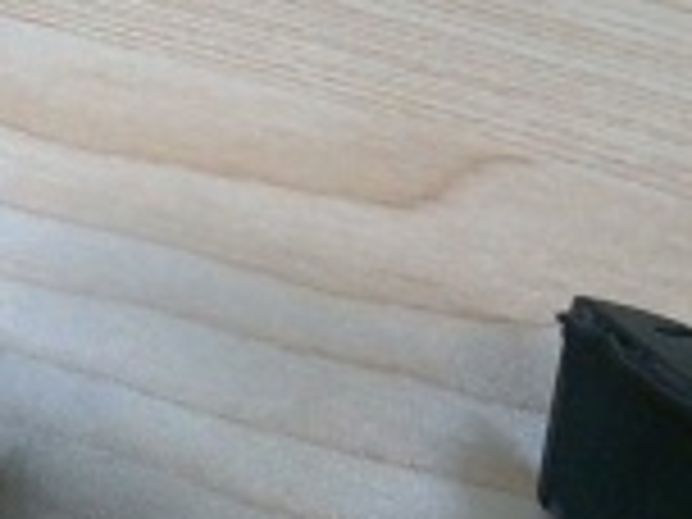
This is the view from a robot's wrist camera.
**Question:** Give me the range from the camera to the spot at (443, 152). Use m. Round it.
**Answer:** Looks like 0.15 metres.

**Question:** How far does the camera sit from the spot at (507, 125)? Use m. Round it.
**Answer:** Depth: 0.16 metres.

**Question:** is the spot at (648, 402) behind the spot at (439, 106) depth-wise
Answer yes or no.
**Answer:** no

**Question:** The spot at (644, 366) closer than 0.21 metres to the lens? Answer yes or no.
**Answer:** yes

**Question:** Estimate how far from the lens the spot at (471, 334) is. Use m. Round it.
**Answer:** It's roughly 0.14 metres from the lens.

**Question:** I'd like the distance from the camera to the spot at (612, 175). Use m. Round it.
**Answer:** 0.15 metres.

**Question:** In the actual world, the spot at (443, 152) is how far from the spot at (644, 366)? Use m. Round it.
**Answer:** About 0.07 metres, straight-line.

